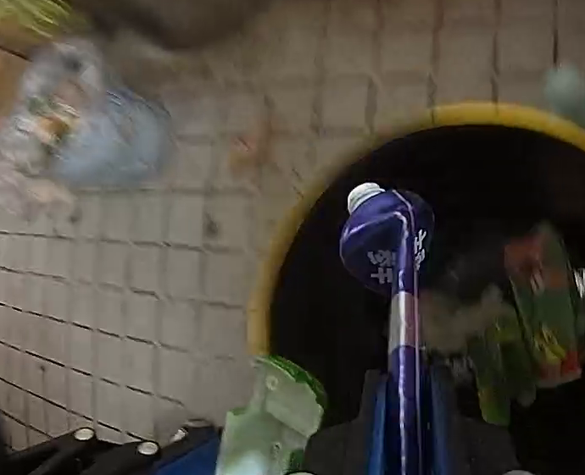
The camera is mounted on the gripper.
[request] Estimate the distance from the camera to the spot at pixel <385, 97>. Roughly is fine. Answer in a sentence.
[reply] The spot at pixel <385, 97> sits about 33 in away.
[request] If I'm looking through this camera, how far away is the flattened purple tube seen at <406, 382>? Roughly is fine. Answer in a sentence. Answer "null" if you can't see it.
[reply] The flattened purple tube seen at <406, 382> sits about 4 in away.
